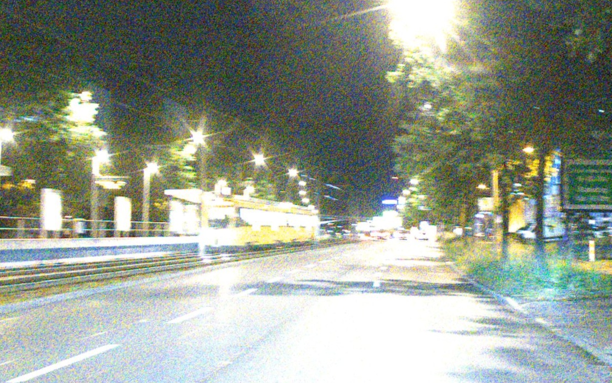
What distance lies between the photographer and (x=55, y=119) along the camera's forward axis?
62.7m

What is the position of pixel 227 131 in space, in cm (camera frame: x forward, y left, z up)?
(4855, 425, 312)

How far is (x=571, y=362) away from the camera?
11.1 m

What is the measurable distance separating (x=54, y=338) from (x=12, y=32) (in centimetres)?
5587

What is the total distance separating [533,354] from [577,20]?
16.8 ft

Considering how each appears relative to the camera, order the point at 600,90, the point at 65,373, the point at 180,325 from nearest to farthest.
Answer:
the point at 65,373 < the point at 180,325 < the point at 600,90

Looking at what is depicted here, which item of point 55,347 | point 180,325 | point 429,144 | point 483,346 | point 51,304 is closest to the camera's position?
point 55,347

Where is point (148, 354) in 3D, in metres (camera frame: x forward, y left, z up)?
(11.17, 1.98, -1.96)

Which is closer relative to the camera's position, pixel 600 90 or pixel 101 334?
pixel 101 334

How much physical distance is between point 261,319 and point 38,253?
23.9 m

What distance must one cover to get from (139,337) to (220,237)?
152ft

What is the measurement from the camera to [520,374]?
33.0 feet

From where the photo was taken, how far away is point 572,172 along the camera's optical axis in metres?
54.8

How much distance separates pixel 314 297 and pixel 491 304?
13.7 feet

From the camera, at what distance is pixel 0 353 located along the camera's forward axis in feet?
35.4

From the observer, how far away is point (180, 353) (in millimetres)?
11457

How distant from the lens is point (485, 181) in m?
55.4

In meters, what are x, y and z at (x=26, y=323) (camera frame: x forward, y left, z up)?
(13.94, 4.39, -1.97)

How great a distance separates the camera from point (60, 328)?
533 inches

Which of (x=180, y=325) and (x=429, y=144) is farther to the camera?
(x=429, y=144)

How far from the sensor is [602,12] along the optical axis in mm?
13471

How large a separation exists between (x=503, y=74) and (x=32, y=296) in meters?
15.7
